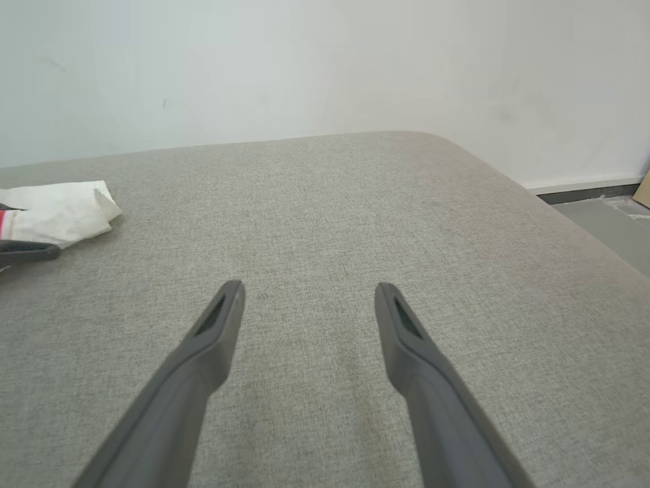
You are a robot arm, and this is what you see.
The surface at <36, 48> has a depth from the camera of 0.499 metres.
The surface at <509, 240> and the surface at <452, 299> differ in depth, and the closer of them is the surface at <452, 299>.
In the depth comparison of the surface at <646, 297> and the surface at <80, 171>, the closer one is the surface at <646, 297>.
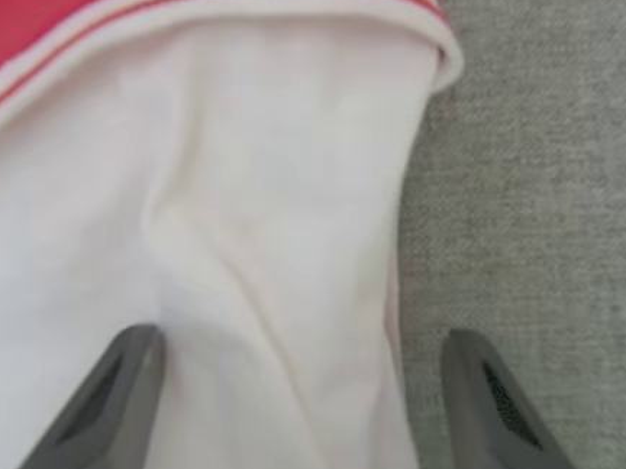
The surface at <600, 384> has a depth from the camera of 0.109 metres.
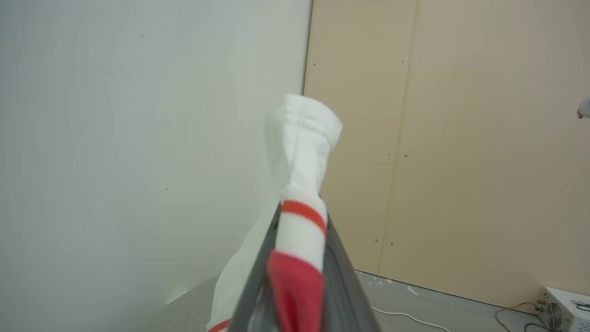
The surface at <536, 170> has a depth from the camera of 0.647 metres.
